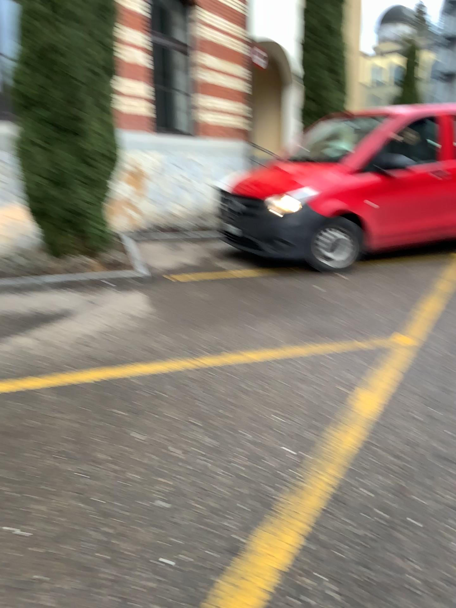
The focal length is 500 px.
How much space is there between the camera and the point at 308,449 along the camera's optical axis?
238cm

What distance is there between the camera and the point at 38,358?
354cm

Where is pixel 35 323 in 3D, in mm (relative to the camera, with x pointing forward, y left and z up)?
(3916, 1492, -200)

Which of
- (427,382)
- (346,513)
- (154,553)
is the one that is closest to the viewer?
(154,553)

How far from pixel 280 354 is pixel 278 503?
1.43 m

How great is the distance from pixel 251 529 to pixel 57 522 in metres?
0.75

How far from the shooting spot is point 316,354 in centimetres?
331

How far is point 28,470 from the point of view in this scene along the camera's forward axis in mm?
2244

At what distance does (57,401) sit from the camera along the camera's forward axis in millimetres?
2822

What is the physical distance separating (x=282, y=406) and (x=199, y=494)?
2.73 ft

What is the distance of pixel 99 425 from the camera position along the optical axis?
2.58m

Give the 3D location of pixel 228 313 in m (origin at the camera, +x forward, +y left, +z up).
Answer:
(4.29, -0.01, -0.14)

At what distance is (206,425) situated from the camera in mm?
2580

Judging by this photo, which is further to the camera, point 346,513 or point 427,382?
point 427,382

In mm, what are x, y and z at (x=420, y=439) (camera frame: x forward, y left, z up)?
(2537, -976, -717)

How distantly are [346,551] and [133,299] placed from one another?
3.37 metres

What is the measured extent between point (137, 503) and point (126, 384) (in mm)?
1053

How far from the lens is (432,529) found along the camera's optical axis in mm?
1912

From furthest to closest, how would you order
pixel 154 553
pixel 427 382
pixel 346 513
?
pixel 427 382 → pixel 346 513 → pixel 154 553

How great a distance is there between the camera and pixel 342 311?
4.34 metres

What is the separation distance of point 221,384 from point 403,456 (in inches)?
42.9

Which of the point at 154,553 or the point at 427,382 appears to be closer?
the point at 154,553
